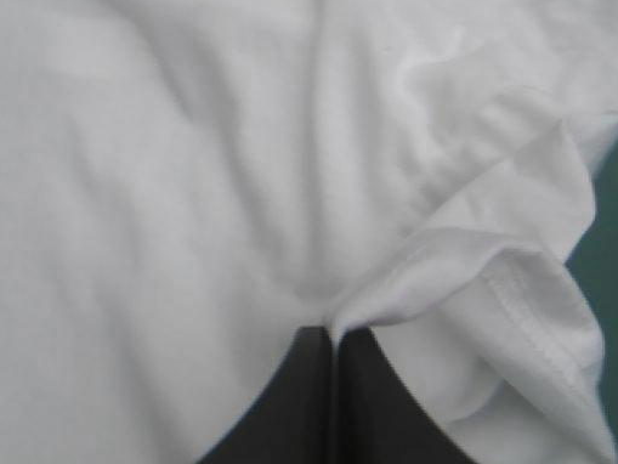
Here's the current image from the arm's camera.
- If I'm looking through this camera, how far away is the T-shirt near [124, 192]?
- 237 mm
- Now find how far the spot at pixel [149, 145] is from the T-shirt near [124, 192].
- 21 mm
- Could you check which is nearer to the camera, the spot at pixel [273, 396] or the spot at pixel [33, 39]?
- the spot at pixel [273, 396]
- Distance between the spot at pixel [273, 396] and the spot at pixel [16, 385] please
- 182 mm
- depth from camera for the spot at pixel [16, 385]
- 236 mm
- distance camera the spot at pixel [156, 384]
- 224 mm
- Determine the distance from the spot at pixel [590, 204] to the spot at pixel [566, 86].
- 45 mm
